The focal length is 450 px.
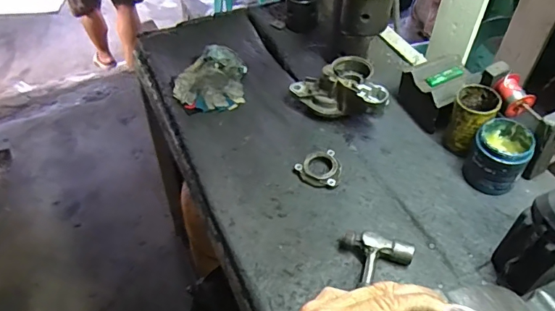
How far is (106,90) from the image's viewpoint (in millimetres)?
2602

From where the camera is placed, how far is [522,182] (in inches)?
29.82

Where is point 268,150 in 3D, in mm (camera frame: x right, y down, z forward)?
(-16, -10, 835)

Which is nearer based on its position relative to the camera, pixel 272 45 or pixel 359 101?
pixel 359 101

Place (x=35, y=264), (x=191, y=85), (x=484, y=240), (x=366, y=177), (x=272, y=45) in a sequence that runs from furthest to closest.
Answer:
(x=35, y=264), (x=272, y=45), (x=191, y=85), (x=366, y=177), (x=484, y=240)

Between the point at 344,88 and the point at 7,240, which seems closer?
the point at 344,88

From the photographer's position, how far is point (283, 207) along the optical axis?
75.0 cm

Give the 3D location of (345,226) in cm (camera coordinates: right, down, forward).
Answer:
(11.2, 11.6, 72.4)

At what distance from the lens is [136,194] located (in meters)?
1.790

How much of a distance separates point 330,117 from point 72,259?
124.4 centimetres

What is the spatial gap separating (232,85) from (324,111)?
227 millimetres

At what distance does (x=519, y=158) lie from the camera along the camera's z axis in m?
0.692

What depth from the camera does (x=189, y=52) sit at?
1.078 metres

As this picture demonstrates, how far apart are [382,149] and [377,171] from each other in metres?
0.057

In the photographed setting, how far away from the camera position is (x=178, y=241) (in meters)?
1.629

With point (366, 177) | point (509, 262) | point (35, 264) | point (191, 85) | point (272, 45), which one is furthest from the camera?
point (35, 264)

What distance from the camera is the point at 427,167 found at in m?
0.791

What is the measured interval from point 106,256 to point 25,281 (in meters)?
0.265

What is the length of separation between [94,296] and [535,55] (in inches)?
60.48

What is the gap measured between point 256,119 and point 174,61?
286 millimetres

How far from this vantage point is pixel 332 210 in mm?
745

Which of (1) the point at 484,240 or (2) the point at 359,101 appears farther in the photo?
(2) the point at 359,101

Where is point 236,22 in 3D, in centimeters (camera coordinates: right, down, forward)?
(-10.1, -33.6, 113.0)
